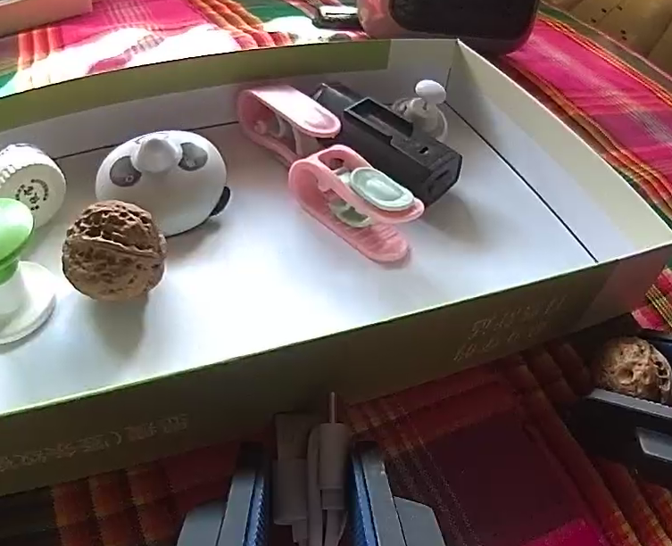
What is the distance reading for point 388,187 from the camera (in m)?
0.175

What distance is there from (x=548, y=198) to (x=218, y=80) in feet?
0.472

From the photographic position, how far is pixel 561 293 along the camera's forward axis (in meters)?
0.142

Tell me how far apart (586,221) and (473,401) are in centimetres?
9.5

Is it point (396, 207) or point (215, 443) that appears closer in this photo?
point (215, 443)

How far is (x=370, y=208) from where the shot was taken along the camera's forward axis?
17.2 centimetres

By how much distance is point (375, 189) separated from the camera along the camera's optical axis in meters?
0.173

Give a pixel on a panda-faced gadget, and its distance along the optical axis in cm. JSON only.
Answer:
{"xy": [164, 181], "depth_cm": 17.5}

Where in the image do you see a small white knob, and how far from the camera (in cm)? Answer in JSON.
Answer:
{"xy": [423, 105], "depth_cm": 22.2}

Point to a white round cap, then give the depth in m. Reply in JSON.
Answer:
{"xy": [26, 177], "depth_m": 0.162}

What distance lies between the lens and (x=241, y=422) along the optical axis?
0.411ft

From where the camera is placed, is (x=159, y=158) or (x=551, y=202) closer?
(x=159, y=158)

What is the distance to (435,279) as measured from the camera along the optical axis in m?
0.180

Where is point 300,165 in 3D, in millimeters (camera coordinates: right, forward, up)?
(-12, 186, 37)

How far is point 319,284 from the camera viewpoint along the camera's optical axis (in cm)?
17.3

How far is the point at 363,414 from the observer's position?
14.3cm

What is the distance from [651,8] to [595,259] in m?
0.645

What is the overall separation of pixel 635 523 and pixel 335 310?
11.0cm

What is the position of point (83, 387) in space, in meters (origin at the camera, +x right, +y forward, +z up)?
(-0.069, 0.136, -0.030)
